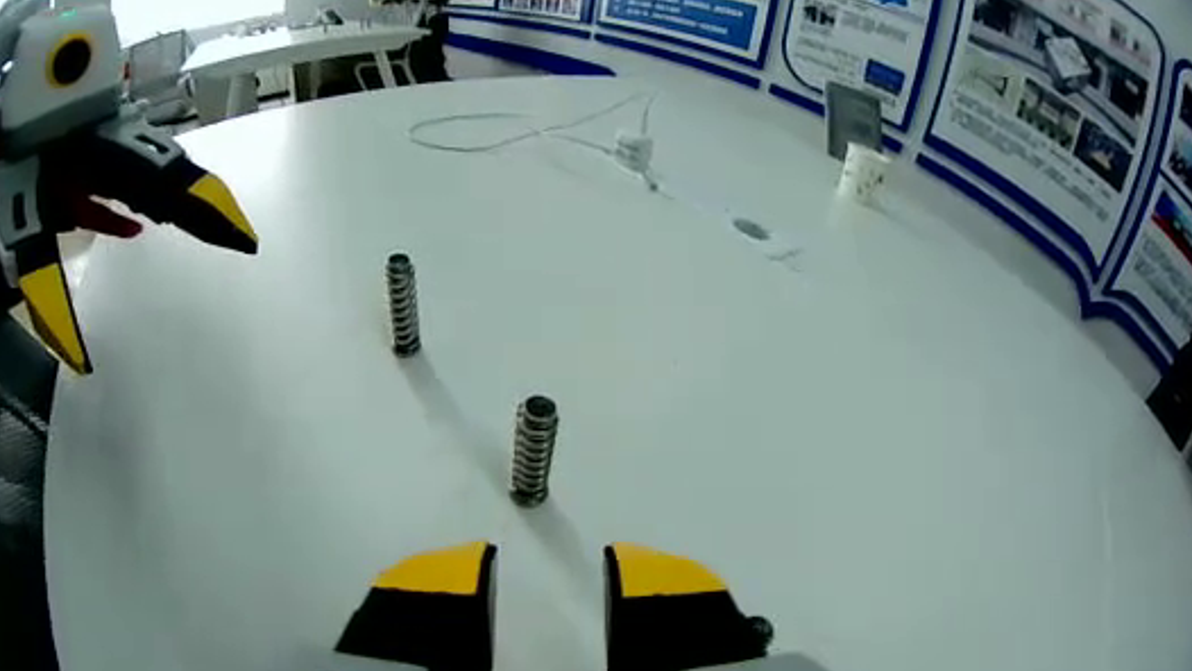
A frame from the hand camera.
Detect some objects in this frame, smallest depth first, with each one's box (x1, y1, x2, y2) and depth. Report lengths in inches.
- metal spring: [510, 394, 557, 508], 6.4 in
- metal spring: [385, 254, 422, 358], 8.8 in
- white power strip: [408, 93, 804, 267], 19.8 in
- white paper cup: [838, 143, 891, 204], 23.0 in
- white table: [181, 20, 426, 118], 57.9 in

